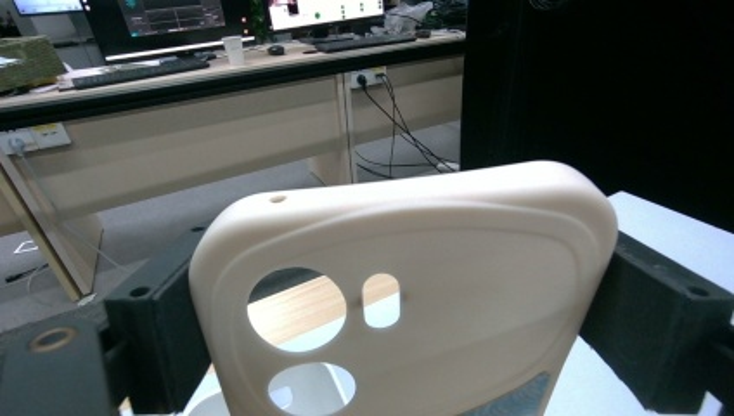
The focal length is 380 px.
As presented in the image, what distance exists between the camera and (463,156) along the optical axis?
1.500 meters

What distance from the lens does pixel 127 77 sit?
1295 mm

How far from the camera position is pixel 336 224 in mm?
66

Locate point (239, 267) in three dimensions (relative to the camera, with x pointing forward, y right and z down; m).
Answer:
(0.067, -0.023, 0.011)

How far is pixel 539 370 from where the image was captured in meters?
0.088

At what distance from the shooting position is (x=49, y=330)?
2.37 inches

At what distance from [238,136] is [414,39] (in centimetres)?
87.5

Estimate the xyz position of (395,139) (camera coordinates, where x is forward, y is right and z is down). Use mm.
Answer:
(2493, 194, -458)

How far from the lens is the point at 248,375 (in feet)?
0.260

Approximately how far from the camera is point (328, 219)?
66 millimetres

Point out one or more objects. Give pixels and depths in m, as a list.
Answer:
- beige phone case [407,286]: 0.073 m

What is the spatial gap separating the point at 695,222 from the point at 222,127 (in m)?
1.441

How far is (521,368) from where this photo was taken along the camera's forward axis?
0.086m

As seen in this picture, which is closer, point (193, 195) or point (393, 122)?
point (393, 122)

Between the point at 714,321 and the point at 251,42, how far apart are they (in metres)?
1.910

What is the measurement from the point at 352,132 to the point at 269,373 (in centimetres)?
168.4

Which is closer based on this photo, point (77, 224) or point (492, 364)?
point (492, 364)

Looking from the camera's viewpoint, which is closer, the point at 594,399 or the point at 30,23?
the point at 594,399
